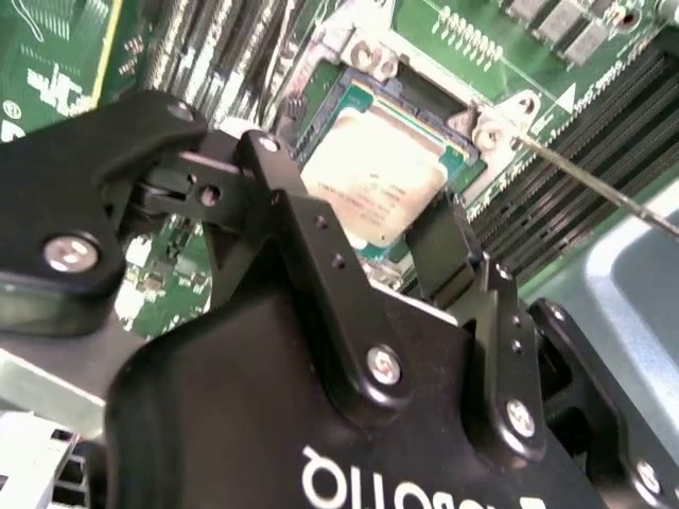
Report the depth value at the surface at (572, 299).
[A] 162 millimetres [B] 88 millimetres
A

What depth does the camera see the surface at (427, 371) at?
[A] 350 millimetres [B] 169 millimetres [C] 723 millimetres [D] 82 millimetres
D

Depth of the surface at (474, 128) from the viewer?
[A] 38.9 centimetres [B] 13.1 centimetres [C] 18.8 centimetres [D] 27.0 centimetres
B

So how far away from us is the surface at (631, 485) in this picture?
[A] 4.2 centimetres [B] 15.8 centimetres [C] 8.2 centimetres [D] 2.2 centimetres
C

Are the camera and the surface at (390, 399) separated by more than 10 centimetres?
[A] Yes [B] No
B

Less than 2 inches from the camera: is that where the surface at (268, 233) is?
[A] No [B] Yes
A

